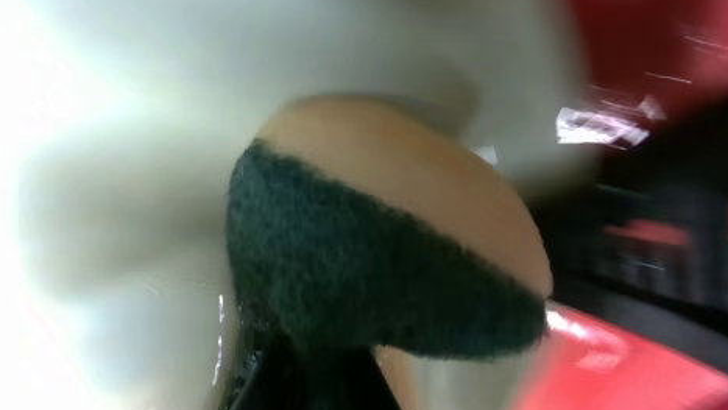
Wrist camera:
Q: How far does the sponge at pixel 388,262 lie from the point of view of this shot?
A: That's 90mm.
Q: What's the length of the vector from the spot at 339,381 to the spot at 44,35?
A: It comes to 68mm.
